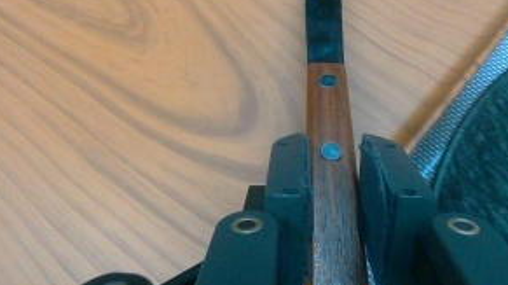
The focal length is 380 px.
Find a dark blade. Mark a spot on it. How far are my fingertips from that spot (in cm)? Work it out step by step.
Where the fingertips would meet: pixel (332, 179), depth ≈ 11.2 cm
Dark blade: pixel (323, 0), depth ≈ 15.6 cm
Ahead = object depth - fingertip depth = 15.6 - 11.2 = 4.4 cm
Right of the fingertips ≈ 0.0 cm
Down from the fingertips ≈ -7.1 cm
Straight-line distance = sqrt(ahead^2 + right^2 + down^2) = sqrt(4.4^2 + 0.0^2 + (-7.1)^2) = 8.4 cm
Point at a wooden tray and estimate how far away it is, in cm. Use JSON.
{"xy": [107, 105], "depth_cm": 15.4}
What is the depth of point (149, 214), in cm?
13.9
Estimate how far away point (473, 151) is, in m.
0.126
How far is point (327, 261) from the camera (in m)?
0.083
